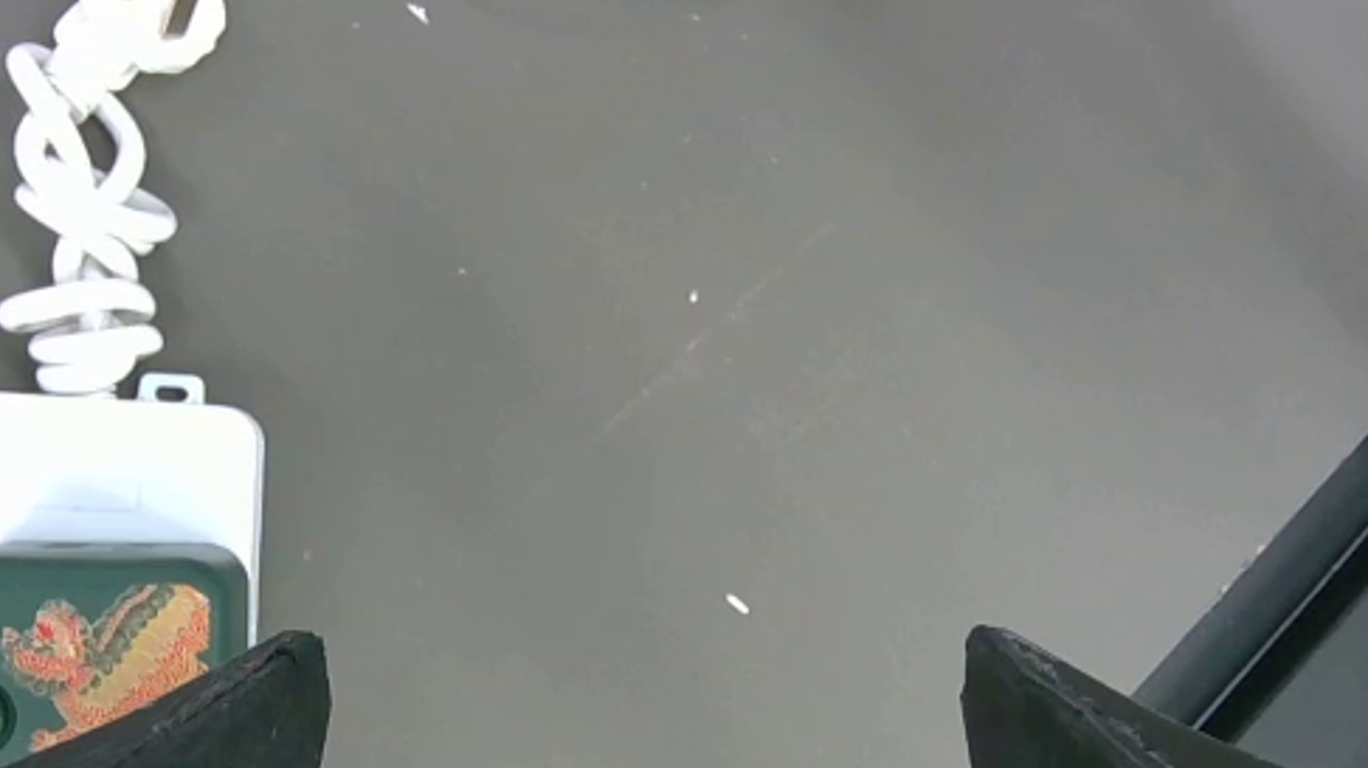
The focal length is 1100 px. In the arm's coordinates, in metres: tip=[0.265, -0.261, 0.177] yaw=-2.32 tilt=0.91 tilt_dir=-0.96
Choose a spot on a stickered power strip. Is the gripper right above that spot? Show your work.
Stickered power strip: at (97, 521)
Going straight down, the gripper lands at: (497, 595)
Gap right in the picture ~ -0.095 m
Gap up in the picture ~ 0.020 m
Picture right, in the arm's axes = (cos(yaw), sin(yaw)) = (cos(-2.32), sin(-2.32)) = (-0.681, -0.732)
Picture up, in the arm's axes = (-sin(yaw), cos(yaw)) = (0.732, -0.681)
Move = gap right * picture right + gap up * picture up = -0.095 * (-0.681, -0.732) + 0.020 * (0.732, -0.681) = (0.079, 0.056) m
Goal = tip + move = (0.265, -0.261) + (0.079, 0.056) = (0.344, -0.205) m
Distance to move = sqrt(0.079**2 + 0.056**2) = 0.097 m
Lined up (within 0.02 m)? 0.097 >= 0.02, so no
